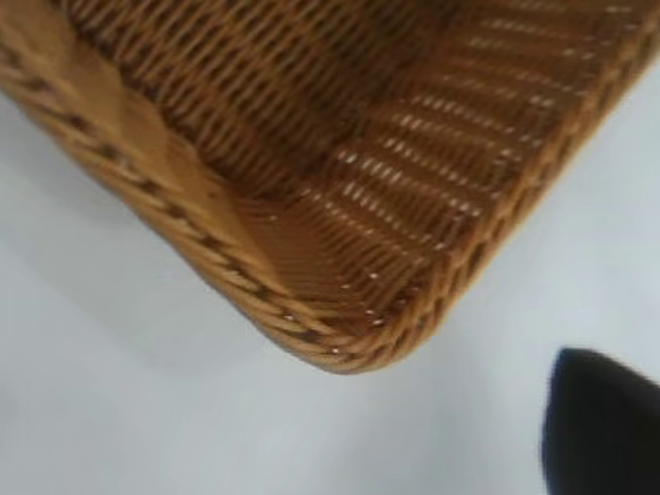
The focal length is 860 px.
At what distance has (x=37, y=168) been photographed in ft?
0.976

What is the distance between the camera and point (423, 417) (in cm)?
39.7

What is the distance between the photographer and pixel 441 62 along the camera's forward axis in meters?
0.339

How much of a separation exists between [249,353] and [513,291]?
0.132 metres

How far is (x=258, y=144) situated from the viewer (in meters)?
0.319

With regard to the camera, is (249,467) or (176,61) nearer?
(176,61)

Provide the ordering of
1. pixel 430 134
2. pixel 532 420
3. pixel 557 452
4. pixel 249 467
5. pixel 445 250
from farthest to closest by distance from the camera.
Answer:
pixel 532 420 > pixel 249 467 > pixel 430 134 > pixel 445 250 > pixel 557 452

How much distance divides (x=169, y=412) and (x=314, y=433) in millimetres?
68

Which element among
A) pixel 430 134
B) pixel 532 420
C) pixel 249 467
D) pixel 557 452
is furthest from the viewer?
pixel 532 420

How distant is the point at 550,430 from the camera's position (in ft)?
0.416

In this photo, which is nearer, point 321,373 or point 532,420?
point 321,373

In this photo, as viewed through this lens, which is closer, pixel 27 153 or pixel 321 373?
pixel 27 153

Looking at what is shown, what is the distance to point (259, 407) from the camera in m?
0.356

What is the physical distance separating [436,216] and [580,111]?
0.183 ft

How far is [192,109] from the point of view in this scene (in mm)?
305

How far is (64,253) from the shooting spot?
30.6 centimetres

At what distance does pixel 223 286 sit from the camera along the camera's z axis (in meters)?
0.235

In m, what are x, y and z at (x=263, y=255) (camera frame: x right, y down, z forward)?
(-0.021, 0.002, 0.274)

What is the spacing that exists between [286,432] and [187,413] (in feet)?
0.151

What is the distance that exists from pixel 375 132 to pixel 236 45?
63mm

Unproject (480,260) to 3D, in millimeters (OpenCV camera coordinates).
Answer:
(47, 4, 274)

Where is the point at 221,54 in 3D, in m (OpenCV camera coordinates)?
(-0.039, -0.069, 0.305)

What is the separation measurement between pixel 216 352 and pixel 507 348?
0.145 m
